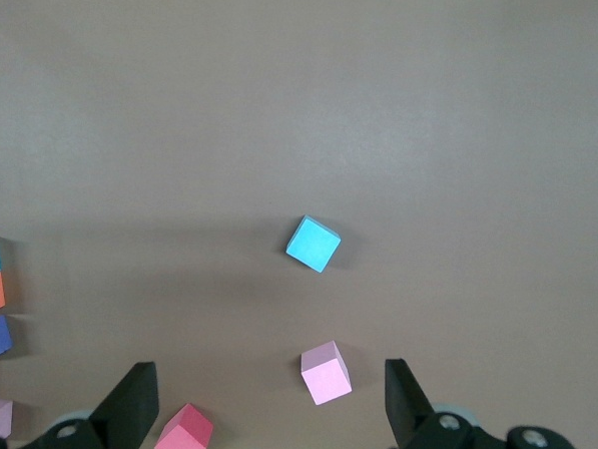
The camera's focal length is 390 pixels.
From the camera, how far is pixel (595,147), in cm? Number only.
60.3
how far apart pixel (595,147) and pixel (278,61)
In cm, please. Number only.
51.2
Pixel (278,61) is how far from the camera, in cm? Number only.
59.1
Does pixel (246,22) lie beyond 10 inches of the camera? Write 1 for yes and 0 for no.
1
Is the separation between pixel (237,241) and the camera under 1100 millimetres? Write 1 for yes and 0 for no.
1
